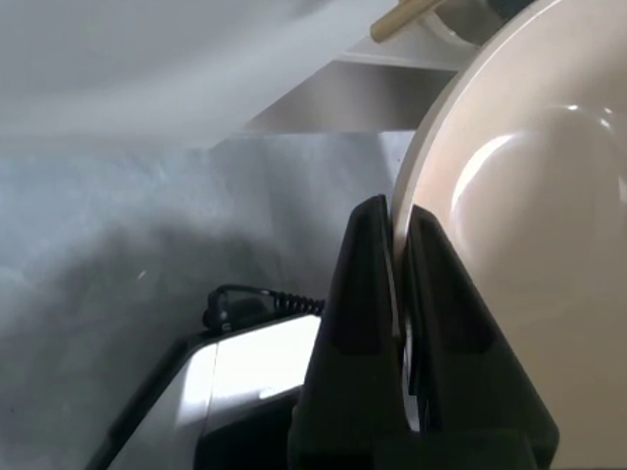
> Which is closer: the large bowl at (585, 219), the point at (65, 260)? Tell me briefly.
The large bowl at (585, 219) is nearer.
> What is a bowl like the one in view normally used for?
Holding or serving food
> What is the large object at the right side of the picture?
It is a smooth, cream-coloured bowl.
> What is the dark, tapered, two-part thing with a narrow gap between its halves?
It is my gripper, with its two black fingers.
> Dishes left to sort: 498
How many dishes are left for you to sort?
498 dishes
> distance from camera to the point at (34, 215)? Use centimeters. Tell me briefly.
62.5 cm.
